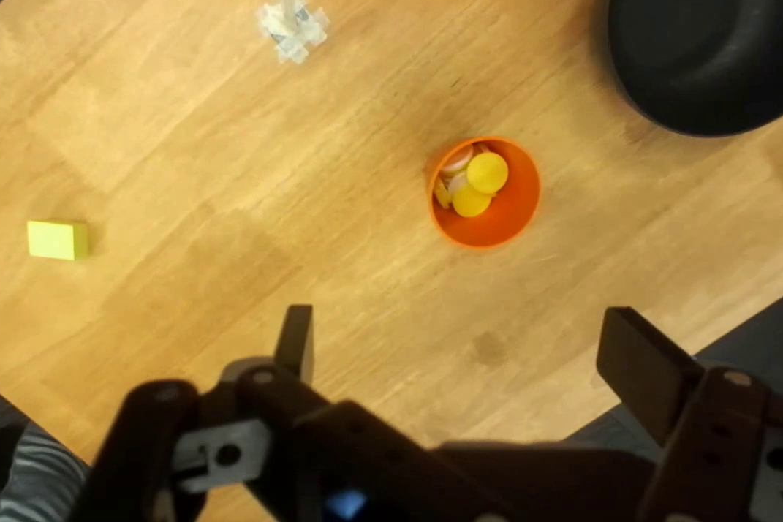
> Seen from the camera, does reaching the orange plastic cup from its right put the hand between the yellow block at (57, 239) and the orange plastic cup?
no
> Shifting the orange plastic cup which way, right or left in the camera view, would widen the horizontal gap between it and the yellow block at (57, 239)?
right
